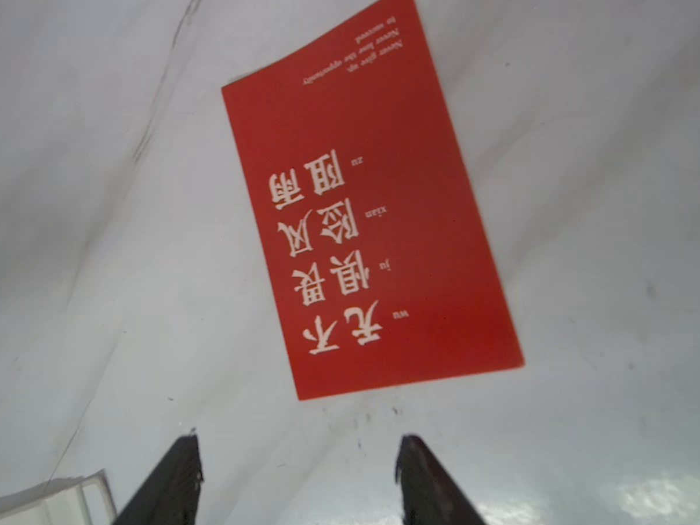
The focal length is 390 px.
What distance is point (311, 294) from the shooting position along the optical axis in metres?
0.178

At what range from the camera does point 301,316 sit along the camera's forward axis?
0.591 ft

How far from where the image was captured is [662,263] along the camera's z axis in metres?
0.139

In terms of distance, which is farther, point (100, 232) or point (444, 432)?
point (100, 232)

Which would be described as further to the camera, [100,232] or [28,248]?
[28,248]

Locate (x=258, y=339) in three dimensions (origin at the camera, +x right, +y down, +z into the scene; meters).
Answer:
(-0.046, 0.035, 0.189)

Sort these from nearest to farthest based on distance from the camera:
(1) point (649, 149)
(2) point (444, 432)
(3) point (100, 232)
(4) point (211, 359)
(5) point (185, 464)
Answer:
(5) point (185, 464) → (1) point (649, 149) → (2) point (444, 432) → (4) point (211, 359) → (3) point (100, 232)

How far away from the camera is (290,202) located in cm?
17.9

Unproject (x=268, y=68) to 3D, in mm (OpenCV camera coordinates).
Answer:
(-40, -87, 179)

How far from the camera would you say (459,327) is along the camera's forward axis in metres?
0.159

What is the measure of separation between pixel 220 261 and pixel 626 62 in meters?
0.177

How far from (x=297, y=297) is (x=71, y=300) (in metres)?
0.167

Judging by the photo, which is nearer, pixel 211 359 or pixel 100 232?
pixel 211 359

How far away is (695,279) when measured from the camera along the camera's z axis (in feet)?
0.451

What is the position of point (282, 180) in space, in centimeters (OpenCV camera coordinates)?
(-3.3, -3.7, 18.0)

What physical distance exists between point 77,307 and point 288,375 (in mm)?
156

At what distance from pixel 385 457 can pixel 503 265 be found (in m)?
0.088

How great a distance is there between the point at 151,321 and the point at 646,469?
22.1 cm

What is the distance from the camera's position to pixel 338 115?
0.170 meters

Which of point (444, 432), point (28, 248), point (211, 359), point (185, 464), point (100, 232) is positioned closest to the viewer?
point (185, 464)

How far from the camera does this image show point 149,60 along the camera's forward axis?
0.203 m

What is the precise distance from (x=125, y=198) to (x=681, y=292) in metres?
0.251

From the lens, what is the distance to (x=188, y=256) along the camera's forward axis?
200 mm
